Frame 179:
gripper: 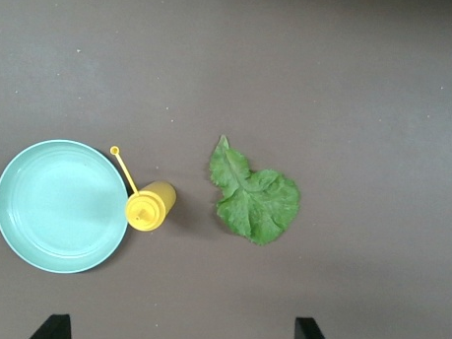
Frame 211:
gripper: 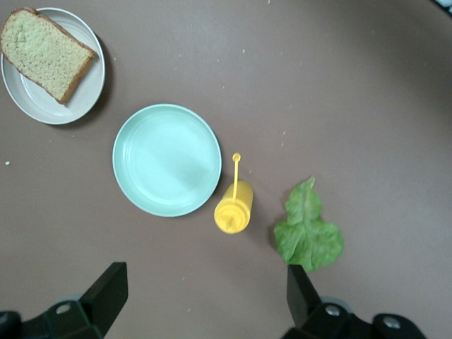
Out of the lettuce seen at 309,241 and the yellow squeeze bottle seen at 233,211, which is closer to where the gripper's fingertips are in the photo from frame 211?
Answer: yellow squeeze bottle
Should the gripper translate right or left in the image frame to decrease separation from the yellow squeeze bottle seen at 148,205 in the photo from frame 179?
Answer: left
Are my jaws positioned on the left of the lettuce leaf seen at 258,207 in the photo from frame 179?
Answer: yes
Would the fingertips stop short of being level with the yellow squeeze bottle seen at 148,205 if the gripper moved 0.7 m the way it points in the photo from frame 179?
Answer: no
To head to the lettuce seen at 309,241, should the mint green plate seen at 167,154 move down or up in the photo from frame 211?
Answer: down
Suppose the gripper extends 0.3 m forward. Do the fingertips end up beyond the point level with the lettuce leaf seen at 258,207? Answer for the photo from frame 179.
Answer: no
